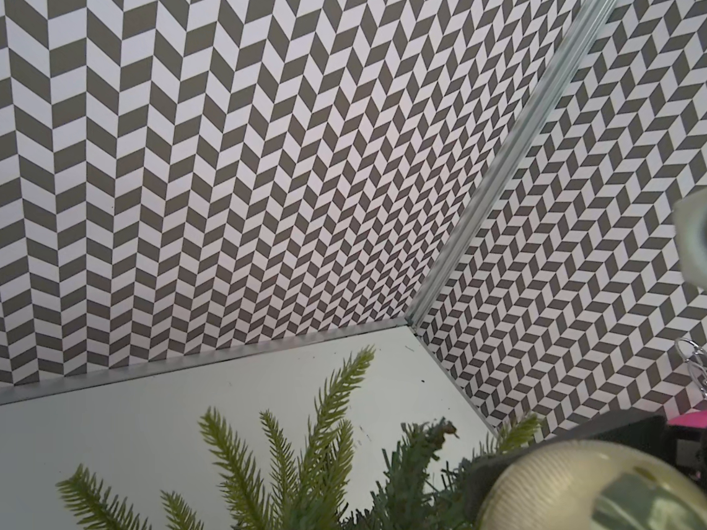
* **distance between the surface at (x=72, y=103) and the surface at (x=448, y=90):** 44 cm
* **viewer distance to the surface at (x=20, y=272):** 41 cm
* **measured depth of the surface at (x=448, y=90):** 59 cm
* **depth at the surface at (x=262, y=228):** 54 cm
